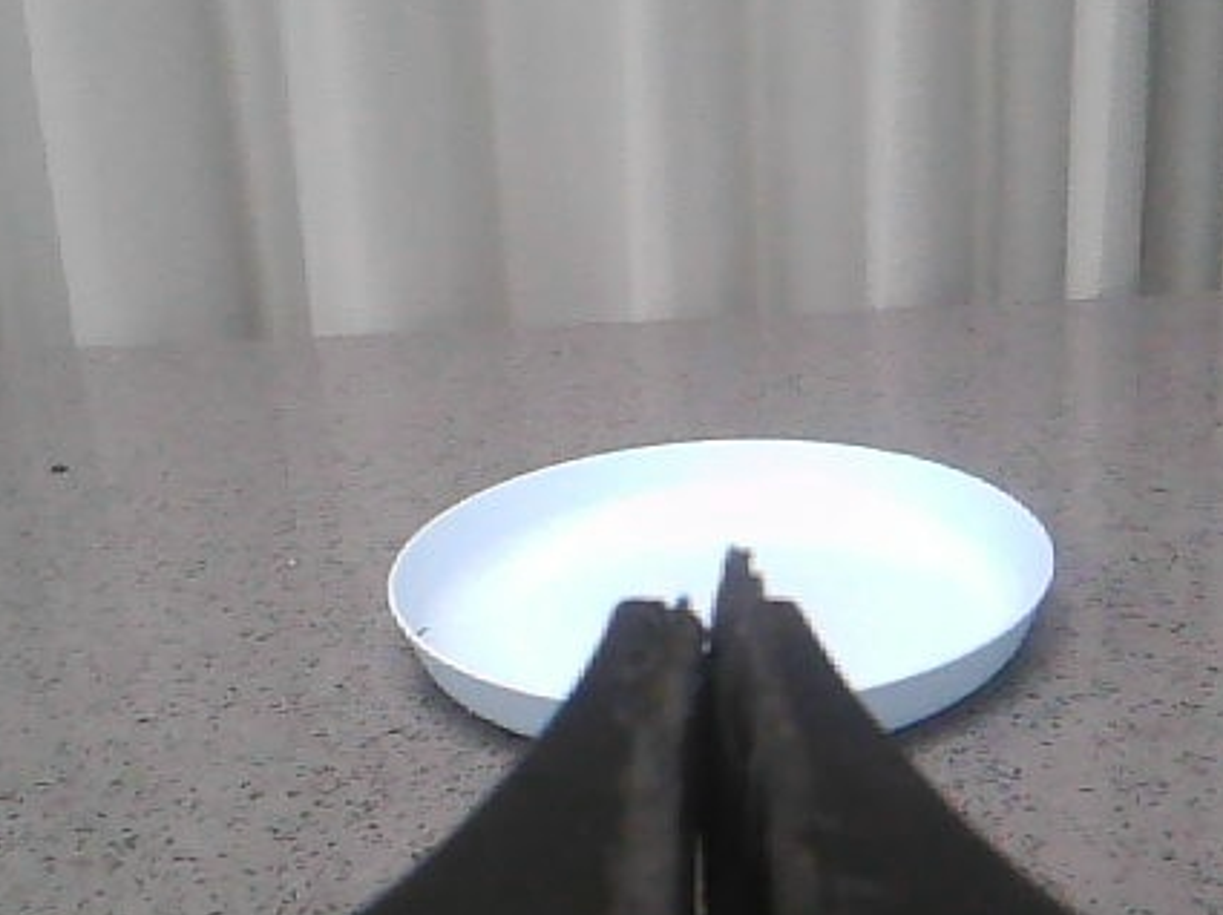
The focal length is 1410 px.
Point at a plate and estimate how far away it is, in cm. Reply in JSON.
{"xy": [884, 545], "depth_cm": 44.7}
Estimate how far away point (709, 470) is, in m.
0.49
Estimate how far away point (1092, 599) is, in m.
0.41
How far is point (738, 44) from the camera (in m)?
0.74
